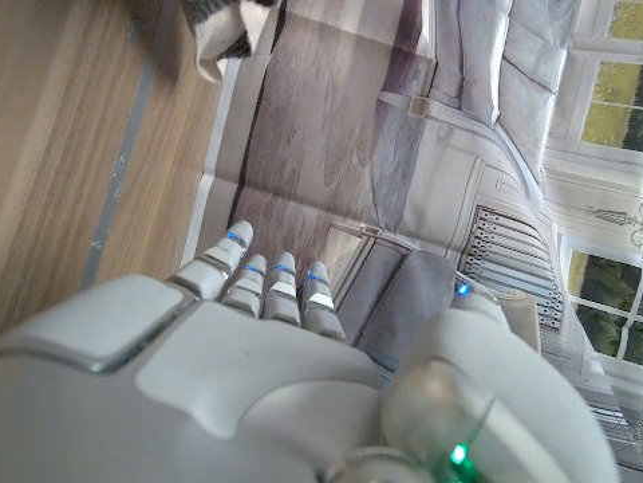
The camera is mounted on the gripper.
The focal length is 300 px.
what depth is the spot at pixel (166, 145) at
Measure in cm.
Estimated at 30.6 centimeters.

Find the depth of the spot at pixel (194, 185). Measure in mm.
Somewhere near 422 millimeters.

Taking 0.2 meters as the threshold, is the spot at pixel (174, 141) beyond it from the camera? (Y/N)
Y

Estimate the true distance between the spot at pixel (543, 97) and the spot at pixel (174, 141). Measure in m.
~0.672 meters

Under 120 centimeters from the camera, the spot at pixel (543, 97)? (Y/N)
Y

